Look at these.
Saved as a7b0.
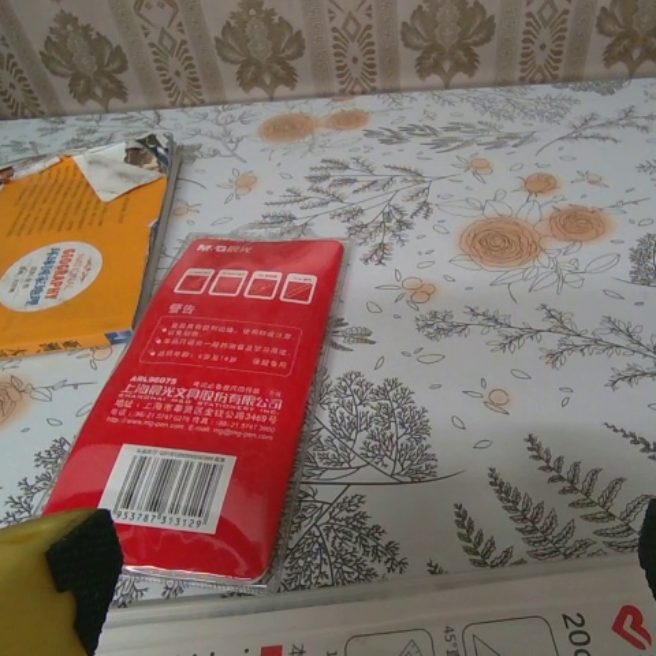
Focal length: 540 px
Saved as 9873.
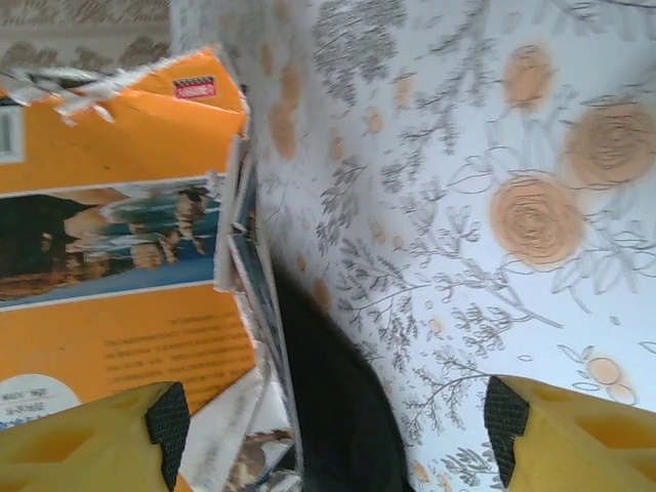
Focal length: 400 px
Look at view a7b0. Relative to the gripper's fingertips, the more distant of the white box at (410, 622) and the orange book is the orange book.
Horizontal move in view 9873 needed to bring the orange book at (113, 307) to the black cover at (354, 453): right.
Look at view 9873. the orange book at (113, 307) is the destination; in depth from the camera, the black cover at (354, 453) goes closer
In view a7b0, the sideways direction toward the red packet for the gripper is left.
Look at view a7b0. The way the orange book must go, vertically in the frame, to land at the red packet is down.
